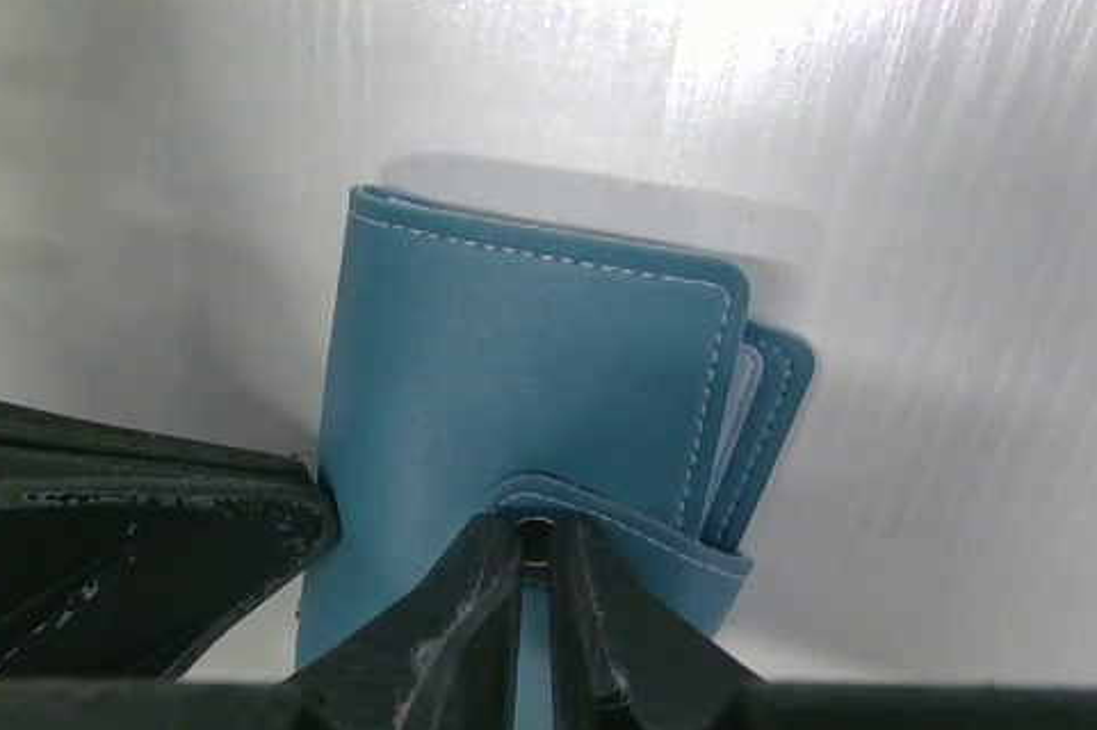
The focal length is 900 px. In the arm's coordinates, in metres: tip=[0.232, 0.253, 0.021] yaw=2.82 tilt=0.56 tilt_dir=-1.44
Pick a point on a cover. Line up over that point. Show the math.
Cover: at (512, 359)
Where the gripper would land: (559, 495)
Gap right in the image ~ -0.004 m
Gap up in the image ~ 0.029 m
Image right, in the arm's axes = (cos(yaw), sin(yaw)) = (cos(2.82), sin(2.82)) = (-0.949, 0.316)
Image up, in the arm's axes = (-sin(yaw), cos(yaw)) = (-0.316, -0.949)
Move = gap right * image right + gap up * image up = -0.004 * (-0.949, 0.316) + 0.029 * (-0.316, -0.949) = (-0.005, -0.029) m
Goal = tip + move = (0.232, 0.253) + (-0.005, -0.029) = (0.227, 0.224) m
Length of the move = sqrt((-0.005)**2 + (-0.029)**2) = 0.029 m
Lined up before the move (within 0.02 m)? 0.029 >= 0.02, so no
